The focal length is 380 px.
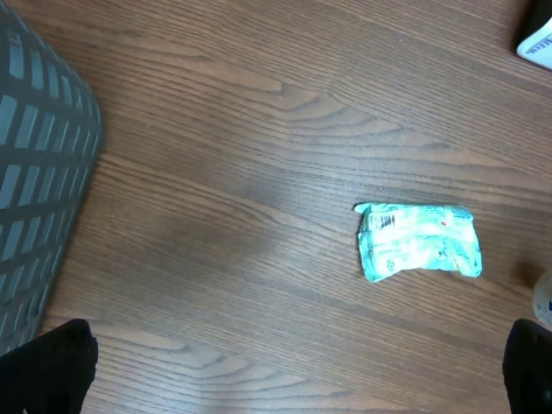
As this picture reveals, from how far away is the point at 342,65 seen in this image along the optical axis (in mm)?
385

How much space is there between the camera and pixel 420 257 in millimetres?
372

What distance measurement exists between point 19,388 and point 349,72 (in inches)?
14.94

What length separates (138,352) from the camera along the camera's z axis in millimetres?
391

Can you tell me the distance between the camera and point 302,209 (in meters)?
0.39

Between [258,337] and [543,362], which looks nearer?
[543,362]

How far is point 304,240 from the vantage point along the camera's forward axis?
393 mm

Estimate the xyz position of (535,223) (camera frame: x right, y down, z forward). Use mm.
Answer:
(282, 18, 405)

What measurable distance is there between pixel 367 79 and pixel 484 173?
0.16m

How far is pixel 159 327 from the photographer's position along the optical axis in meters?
0.39

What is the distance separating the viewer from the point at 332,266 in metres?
0.40

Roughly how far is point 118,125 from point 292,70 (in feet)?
0.60

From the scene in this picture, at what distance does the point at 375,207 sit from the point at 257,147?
0.13 m

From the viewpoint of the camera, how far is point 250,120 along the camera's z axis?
383 mm

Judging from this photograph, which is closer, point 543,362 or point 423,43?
point 543,362

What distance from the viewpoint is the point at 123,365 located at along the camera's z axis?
39.1 centimetres

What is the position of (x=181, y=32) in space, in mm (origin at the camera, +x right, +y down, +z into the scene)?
(-93, -173, 375)

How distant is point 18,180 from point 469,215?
0.37 metres

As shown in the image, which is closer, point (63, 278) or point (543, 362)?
point (543, 362)

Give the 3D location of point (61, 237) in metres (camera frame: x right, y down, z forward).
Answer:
(-0.191, 0.027, 0.337)

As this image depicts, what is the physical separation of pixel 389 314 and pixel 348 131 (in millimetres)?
199
